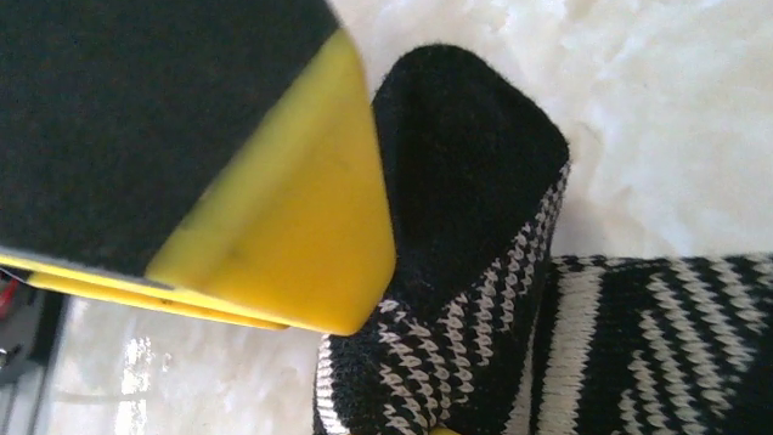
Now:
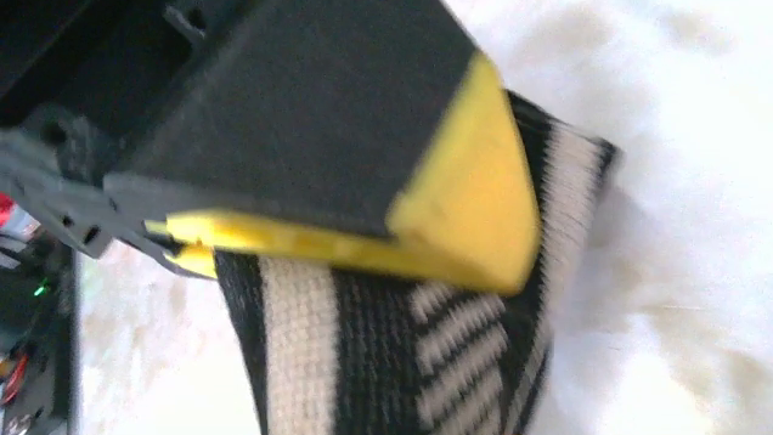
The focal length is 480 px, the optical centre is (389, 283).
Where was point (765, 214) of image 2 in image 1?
out of view
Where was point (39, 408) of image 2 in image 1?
[18, 345]
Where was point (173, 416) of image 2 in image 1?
[154, 413]
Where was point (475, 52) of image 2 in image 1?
moved
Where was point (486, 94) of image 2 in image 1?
moved
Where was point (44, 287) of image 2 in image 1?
hidden
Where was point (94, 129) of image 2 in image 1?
out of view
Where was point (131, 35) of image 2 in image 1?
out of view
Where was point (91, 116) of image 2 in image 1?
out of view
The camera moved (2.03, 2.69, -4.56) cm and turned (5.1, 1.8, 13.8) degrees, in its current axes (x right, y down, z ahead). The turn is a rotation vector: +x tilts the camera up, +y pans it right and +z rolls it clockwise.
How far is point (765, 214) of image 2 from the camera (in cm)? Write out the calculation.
Same point in image 1: out of view, so can't triangulate
Depth: about 11.4 cm
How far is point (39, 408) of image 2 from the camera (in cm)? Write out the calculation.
Same point in image 1: (18, 345)
Lens distortion: small
With the camera's turn undone = (18, 345) rotated by (-5.1, -1.8, -13.8) degrees = (16, 484)
Parallax in y = 484 - 408 = 76 px
Pixels from centre = 484 - 283 = 201 px
Depth = (focal length * move down - pixels from centre * move ahead) / parallax = (480 * 2.69 - 201 * (-4.56)) / 76 = (1291.2 - (-916.56)) / 76 = 2207.76 / 76 = 29.0 cm
